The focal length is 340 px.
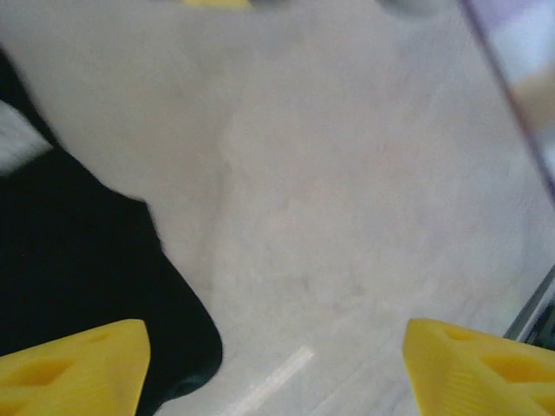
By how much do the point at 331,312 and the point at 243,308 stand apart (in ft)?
0.253

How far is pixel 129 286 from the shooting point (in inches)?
7.70

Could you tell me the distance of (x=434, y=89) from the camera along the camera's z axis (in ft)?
1.374

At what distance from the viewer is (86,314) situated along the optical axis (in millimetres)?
182

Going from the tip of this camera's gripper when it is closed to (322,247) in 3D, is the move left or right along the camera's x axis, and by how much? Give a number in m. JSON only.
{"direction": "right", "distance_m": 0.040}

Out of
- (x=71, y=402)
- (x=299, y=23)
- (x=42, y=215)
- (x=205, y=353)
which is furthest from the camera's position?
(x=299, y=23)

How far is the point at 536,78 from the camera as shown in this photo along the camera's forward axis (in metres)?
0.535

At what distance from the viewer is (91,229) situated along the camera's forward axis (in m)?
0.192

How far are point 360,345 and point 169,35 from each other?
0.285 meters

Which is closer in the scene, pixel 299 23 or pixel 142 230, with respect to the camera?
pixel 142 230

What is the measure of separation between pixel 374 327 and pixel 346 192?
0.118m

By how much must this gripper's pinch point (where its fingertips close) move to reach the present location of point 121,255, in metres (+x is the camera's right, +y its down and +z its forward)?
(-0.088, -0.008, 0.104)

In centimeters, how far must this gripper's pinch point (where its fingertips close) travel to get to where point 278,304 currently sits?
16.0

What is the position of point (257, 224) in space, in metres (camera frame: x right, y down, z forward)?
(-0.012, 0.011, 0.255)

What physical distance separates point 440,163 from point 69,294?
1.248 ft

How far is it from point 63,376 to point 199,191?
181 mm

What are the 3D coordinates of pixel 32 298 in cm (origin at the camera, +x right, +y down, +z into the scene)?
(-12.2, 4.5, 17.1)

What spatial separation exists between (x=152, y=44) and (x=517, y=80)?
1.920ft

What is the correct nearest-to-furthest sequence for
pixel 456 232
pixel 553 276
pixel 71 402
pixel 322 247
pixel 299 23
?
pixel 71 402
pixel 322 247
pixel 299 23
pixel 456 232
pixel 553 276

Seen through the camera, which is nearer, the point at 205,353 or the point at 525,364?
the point at 525,364

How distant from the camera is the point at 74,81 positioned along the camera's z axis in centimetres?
21.5

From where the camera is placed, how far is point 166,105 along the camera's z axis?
0.242 meters

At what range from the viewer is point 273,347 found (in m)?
0.239

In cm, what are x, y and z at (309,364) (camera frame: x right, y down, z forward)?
(2.7, 11.4, 25.0)

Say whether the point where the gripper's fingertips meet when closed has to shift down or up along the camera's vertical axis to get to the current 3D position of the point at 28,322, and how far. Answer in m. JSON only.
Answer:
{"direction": "down", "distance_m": 0.022}

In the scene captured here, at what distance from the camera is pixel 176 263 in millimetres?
219

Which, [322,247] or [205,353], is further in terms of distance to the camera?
[322,247]
